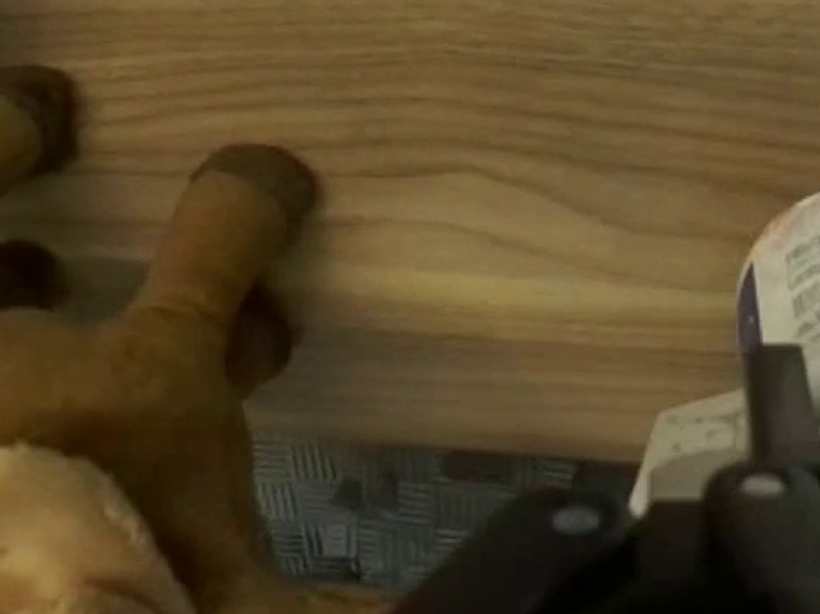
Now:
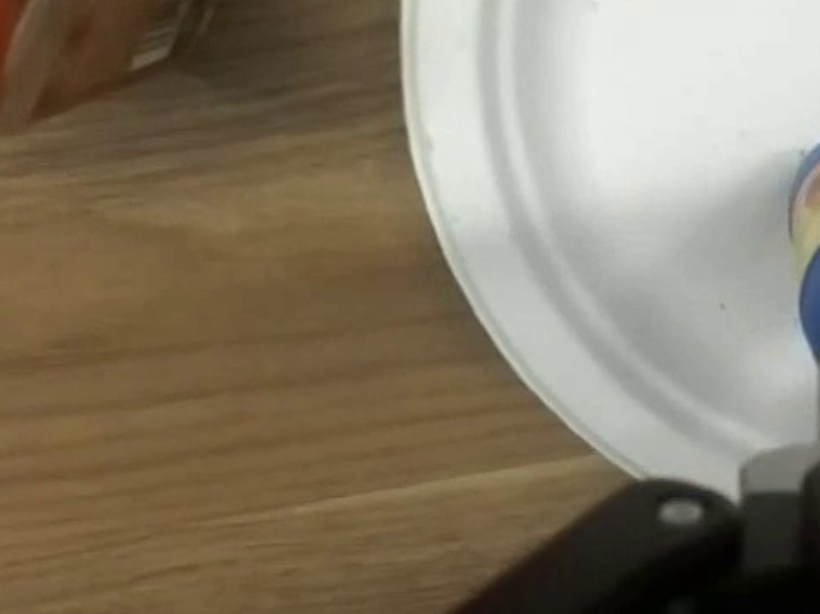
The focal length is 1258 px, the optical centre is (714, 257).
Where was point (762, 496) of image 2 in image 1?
on the gripper
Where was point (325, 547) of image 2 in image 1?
out of view
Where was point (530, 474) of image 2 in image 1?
out of view
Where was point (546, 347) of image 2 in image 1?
out of view
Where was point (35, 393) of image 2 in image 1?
out of view
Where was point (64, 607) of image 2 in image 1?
out of view
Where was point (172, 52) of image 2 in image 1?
out of view
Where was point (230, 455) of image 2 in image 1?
out of view
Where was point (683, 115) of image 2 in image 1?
out of view
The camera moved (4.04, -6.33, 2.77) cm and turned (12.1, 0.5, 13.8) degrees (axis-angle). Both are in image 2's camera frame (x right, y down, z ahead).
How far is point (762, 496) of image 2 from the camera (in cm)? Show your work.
Same point in image 1: it moves with the camera, so can't triangulate
Depth by eye ≈ 13.4 cm
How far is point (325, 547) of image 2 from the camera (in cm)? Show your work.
Same point in image 1: out of view, so can't triangulate
Depth by eye ≈ 29.8 cm
